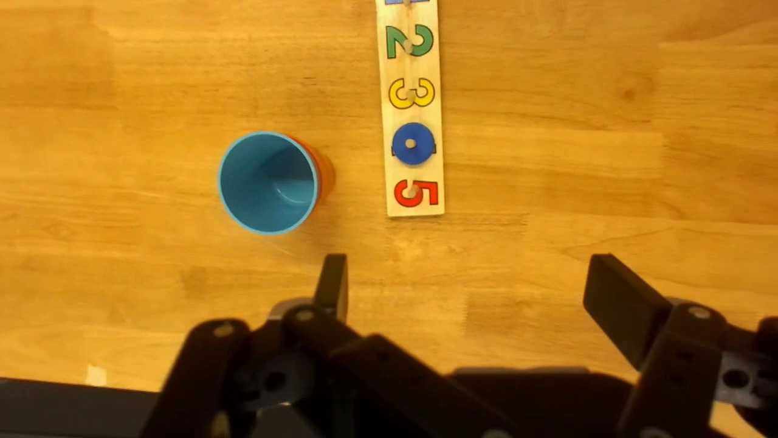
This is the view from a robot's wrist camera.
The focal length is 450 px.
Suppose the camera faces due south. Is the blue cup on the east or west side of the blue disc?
East.
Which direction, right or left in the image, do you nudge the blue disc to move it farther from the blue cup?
Right.
